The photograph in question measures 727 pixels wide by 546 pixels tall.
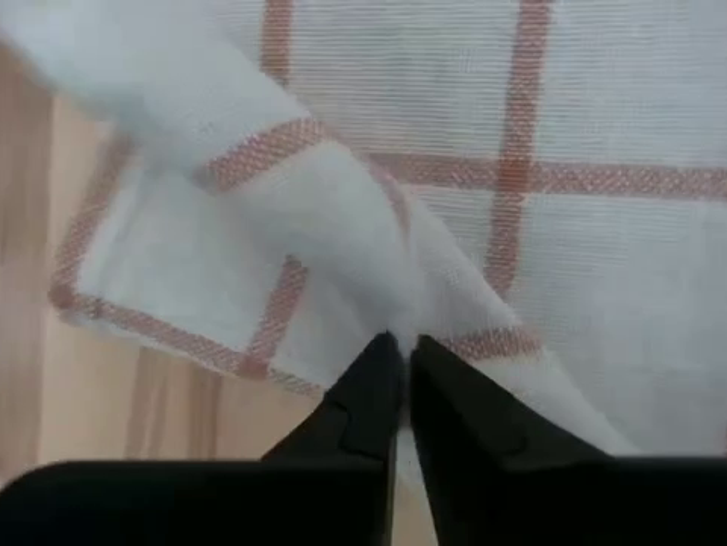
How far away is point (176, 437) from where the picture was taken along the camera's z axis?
138mm

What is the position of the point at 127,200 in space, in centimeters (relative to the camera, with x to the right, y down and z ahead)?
(-6.3, -1.9, 12.9)

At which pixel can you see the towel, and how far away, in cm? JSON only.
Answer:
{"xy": [393, 304], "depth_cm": 11.4}

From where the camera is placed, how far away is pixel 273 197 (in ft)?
0.378

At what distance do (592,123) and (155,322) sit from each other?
0.386ft

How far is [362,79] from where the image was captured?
111mm

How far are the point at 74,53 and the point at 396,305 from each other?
0.330 feet

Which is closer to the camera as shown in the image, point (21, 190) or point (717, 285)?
point (717, 285)

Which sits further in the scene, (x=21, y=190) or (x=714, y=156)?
(x=21, y=190)

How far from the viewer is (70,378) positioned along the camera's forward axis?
0.476 ft

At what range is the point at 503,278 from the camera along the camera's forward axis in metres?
0.112

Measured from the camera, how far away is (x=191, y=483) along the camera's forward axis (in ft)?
0.111

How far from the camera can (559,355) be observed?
0.112 m

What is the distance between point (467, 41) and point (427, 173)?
29 mm

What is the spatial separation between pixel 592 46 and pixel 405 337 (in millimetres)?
73

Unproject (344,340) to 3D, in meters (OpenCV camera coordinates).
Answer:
(-0.005, 0.017, 0.122)

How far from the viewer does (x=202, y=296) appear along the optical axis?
129 millimetres
